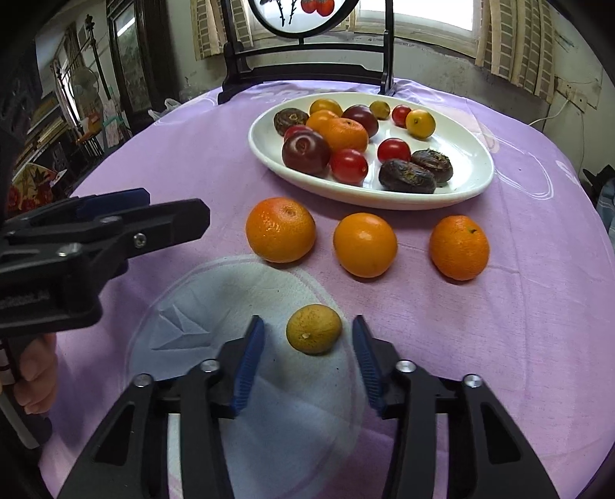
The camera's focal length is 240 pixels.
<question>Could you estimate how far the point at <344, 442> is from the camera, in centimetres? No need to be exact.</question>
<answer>9 centimetres</answer>
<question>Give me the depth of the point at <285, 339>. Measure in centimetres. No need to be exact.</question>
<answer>13 centimetres</answer>
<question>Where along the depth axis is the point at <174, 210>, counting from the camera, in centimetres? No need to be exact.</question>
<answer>8 centimetres</answer>
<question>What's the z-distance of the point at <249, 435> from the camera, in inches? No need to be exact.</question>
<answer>4 inches</answer>
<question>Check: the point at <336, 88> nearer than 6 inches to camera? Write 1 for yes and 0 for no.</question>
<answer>0</answer>
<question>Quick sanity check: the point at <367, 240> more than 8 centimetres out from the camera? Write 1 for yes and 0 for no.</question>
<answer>1</answer>
